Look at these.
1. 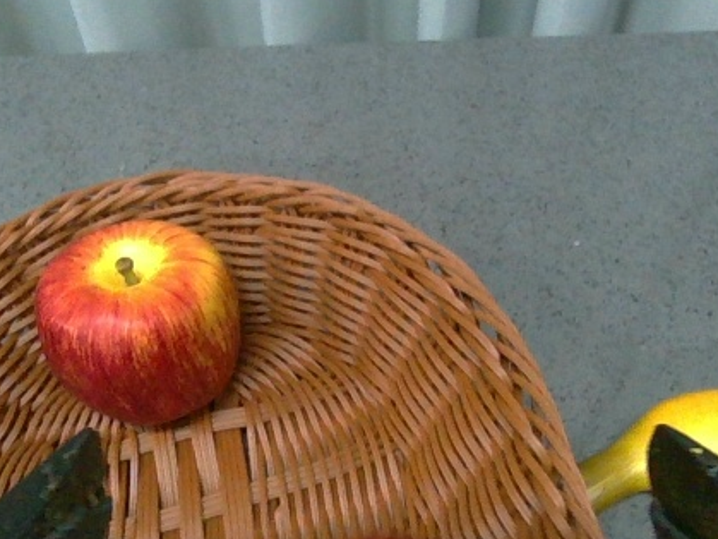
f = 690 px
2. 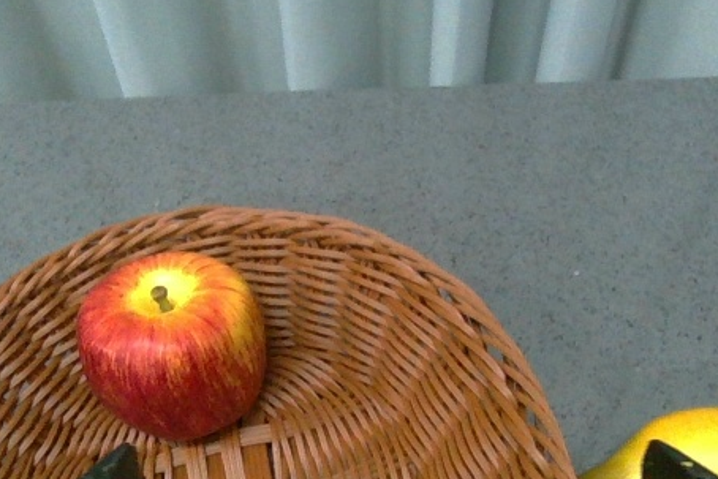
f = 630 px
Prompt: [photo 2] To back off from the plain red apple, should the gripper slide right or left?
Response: right

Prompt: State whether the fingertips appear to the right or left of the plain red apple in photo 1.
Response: right

